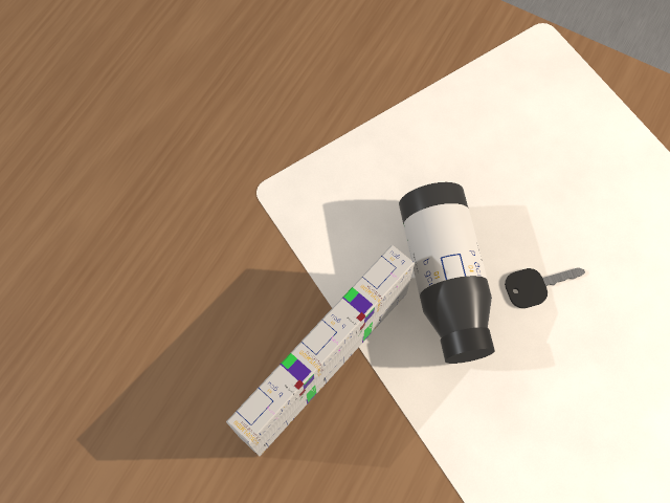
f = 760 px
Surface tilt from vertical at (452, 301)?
63°
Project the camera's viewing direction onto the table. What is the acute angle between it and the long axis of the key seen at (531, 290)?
75°
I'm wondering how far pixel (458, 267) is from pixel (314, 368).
106 millimetres
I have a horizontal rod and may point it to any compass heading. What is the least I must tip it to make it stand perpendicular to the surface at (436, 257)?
62°
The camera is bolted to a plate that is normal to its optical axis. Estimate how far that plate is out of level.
22°
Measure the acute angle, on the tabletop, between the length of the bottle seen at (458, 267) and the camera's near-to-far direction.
9°
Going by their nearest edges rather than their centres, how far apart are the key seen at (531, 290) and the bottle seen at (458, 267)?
21 millimetres
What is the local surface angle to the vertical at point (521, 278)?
90°
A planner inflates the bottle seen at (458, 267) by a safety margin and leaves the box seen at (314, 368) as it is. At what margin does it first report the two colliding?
5 millimetres
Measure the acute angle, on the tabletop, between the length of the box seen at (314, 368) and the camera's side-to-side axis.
48°
